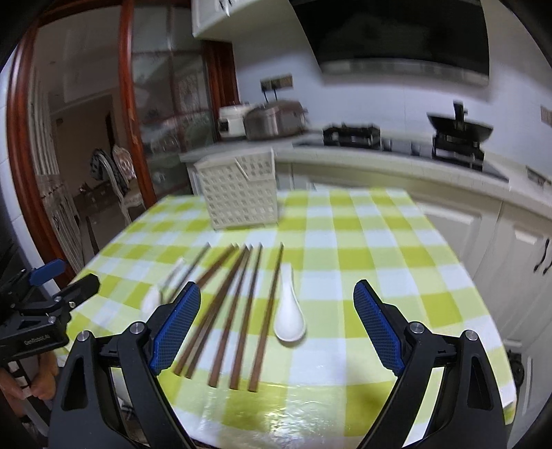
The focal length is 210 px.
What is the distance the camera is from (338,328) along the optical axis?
222 mm

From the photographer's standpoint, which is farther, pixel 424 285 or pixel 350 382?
pixel 424 285

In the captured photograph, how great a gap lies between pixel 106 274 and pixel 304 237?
43.5 centimetres

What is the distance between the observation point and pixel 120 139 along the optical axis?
3359 millimetres

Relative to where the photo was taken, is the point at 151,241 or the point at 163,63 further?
the point at 163,63

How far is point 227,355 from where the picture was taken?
0.665 ft

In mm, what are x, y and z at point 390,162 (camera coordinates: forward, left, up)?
(518, -316, 185)

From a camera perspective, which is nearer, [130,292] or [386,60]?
[130,292]

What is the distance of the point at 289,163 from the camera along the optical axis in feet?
2.468

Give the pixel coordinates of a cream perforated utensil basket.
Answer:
(242,191)

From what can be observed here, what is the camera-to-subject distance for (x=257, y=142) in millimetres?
1019

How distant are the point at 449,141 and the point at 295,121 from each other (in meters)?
0.758

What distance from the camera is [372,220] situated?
16.65 inches

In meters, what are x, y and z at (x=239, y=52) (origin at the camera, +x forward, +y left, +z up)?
(1.179, 0.286, 1.321)

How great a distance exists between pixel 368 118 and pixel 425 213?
0.720m

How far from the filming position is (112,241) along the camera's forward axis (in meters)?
0.471

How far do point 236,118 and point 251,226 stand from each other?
0.955 meters

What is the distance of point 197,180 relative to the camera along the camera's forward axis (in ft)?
3.933
